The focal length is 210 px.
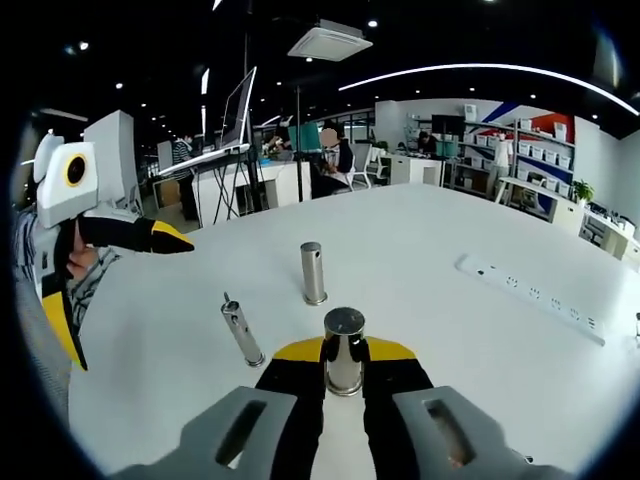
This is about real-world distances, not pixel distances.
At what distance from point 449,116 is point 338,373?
417.6 cm

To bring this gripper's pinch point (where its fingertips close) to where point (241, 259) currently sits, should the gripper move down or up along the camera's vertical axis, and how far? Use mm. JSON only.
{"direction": "up", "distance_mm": 40}

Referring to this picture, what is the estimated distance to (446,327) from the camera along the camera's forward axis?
0.570ft

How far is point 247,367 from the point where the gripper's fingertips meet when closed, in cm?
8.6

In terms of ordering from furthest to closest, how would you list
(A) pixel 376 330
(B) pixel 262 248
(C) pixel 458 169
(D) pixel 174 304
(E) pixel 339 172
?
1. (C) pixel 458 169
2. (E) pixel 339 172
3. (B) pixel 262 248
4. (D) pixel 174 304
5. (A) pixel 376 330

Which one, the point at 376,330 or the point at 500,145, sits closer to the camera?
the point at 376,330

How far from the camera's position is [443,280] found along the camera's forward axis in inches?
9.57

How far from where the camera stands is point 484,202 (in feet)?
2.10

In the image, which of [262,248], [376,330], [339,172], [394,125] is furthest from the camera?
[394,125]

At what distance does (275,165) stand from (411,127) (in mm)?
4689

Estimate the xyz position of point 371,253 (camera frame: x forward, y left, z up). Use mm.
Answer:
(312, -57, -12)

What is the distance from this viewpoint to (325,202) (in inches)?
22.86

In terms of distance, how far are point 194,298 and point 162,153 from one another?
515.1 centimetres

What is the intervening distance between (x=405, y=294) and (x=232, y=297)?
199 millimetres

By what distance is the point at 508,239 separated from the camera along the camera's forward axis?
0.35 metres

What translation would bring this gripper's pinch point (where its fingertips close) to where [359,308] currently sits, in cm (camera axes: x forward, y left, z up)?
(8.4, -2.3, -0.3)

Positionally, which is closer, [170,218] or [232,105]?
[232,105]

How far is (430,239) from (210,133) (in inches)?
198.70

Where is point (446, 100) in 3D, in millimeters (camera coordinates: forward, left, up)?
(3932, -2920, 3739)

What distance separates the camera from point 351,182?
2.40 m

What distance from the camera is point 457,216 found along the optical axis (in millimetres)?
474

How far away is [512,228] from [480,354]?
0.46 metres

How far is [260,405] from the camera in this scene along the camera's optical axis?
48 millimetres

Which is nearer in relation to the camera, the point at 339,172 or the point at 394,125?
the point at 339,172

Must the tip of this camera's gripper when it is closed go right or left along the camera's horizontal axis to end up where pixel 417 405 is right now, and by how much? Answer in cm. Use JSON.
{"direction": "right", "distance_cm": 2.1}

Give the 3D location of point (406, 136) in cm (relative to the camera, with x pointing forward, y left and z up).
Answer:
(504.7, -201.5, 299.9)

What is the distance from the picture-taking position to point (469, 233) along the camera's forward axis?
37.7 centimetres
